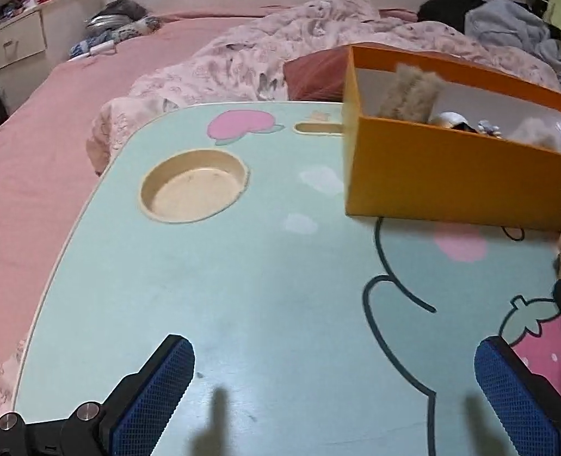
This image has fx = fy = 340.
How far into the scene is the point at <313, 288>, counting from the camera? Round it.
The point at <313, 288> lies at roughly 16 centimetres from the camera.
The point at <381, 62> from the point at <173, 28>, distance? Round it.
The actual distance between the point at <381, 62> and the point at <173, 28> is close to 115 centimetres.
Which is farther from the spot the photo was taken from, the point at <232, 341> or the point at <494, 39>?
Comparing how far the point at <232, 341> and the point at <494, 39> are from the camera, the farther is the point at <494, 39>.
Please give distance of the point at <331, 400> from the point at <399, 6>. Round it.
The distance separating the point at <331, 400> and the point at <399, 6> is roughly 139 centimetres.
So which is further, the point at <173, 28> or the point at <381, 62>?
Between the point at <381, 62> and the point at <173, 28>, the one that lies farther from the camera is the point at <173, 28>.
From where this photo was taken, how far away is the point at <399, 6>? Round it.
The estimated depth of the point at <399, 6> from the camera is 105 centimetres.
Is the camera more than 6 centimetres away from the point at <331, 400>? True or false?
true
